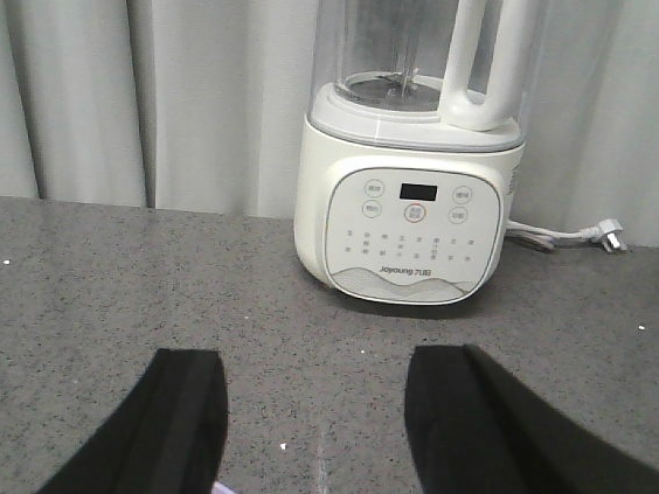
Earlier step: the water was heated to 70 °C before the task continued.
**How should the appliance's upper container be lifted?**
Firmly, by its handle.

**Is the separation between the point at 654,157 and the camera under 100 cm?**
Yes

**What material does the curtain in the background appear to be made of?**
Fabric

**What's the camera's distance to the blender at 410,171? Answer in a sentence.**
It's roughly 47.4 cm from the lens.

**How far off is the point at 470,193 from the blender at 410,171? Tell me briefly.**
Around 5.5 cm.

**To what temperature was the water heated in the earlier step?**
70 °C

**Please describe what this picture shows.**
A white Joyoung blender with a transparent jar stands on a speckled grey surface in front of a pale curtain, with a white power cord behind it and two dark gripper fingers in the foreground.

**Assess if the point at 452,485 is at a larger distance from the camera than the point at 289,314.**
No

